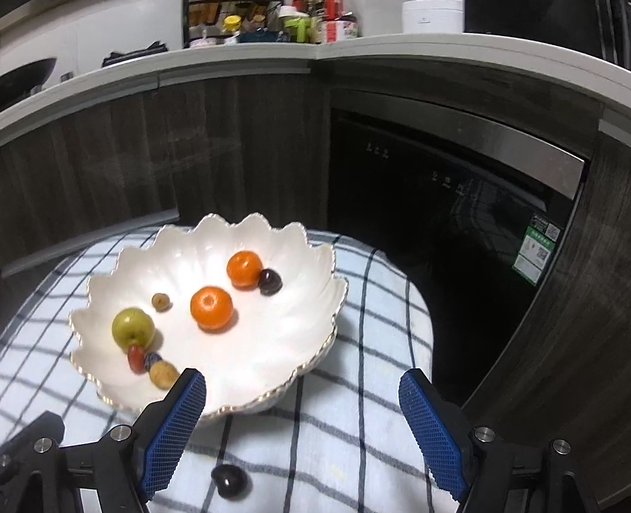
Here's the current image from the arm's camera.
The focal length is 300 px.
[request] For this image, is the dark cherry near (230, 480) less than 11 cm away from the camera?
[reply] No
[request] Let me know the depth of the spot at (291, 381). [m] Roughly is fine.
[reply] ~0.19 m
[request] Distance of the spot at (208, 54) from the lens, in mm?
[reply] ~514 mm
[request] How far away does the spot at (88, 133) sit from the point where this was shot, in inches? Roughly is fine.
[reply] ~19 in
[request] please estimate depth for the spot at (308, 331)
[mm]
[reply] ~281 mm
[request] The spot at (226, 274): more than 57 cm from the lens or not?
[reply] No
